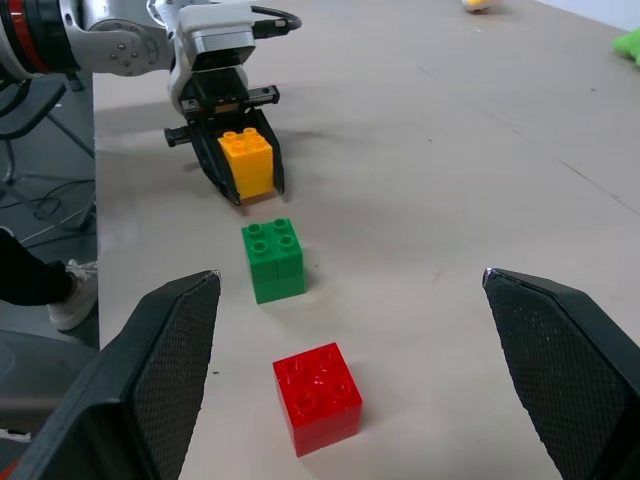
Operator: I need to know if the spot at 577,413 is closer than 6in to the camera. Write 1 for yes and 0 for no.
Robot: 1
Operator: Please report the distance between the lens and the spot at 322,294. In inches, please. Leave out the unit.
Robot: 9
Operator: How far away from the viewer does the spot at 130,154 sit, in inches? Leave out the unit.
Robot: 14
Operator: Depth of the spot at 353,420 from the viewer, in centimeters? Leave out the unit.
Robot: 17
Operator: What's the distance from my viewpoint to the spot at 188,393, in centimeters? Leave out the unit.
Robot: 8
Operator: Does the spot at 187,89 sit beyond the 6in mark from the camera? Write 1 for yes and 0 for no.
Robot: 1
